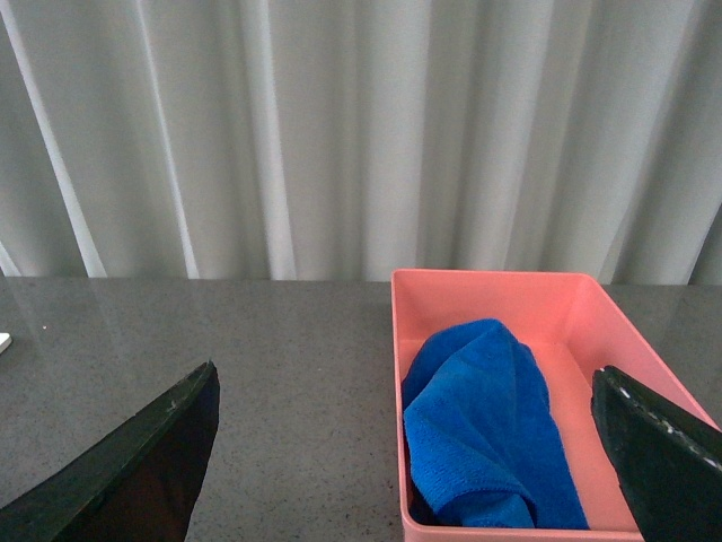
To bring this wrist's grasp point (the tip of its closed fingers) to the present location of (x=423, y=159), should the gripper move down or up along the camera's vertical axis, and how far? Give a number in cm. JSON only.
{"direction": "up", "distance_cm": 18.8}

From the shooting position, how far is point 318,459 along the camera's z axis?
43.4cm

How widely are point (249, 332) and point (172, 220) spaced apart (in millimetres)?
245

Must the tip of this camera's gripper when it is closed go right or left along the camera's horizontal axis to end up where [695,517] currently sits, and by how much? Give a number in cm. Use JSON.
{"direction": "right", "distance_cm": 4.7}

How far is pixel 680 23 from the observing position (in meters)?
0.523

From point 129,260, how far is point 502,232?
0.605 m

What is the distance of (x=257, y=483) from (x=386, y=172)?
0.440 metres

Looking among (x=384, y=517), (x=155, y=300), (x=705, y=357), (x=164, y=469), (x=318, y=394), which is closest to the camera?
(x=164, y=469)

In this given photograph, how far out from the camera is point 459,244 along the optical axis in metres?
0.730

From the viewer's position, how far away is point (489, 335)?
44.8 centimetres

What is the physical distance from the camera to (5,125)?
635mm

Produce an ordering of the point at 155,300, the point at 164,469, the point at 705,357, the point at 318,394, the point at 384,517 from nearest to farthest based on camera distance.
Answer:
the point at 164,469 < the point at 384,517 < the point at 318,394 < the point at 705,357 < the point at 155,300

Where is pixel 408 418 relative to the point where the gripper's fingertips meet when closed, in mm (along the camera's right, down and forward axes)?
(28, 84, 236)

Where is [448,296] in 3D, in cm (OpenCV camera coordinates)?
(11.0, 2.5, 56.8)

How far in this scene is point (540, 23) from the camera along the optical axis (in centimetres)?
53.0

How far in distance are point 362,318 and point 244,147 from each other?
0.310 meters

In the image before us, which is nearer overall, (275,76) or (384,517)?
(384,517)

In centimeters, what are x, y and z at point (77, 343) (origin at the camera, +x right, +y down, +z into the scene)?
(-37.6, 8.9, 58.9)

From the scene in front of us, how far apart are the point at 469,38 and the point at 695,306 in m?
0.514

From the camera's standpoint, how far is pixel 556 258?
2.418ft

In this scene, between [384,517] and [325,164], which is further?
[325,164]

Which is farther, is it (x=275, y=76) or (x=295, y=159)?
(x=295, y=159)

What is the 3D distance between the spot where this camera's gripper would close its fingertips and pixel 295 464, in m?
0.369

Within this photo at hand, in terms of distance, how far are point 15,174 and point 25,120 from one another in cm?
8.9

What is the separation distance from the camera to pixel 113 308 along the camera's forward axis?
663mm

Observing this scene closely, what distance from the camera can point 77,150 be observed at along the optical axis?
24.95 inches

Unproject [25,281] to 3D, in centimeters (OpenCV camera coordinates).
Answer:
(-55.4, 0.8, 73.4)
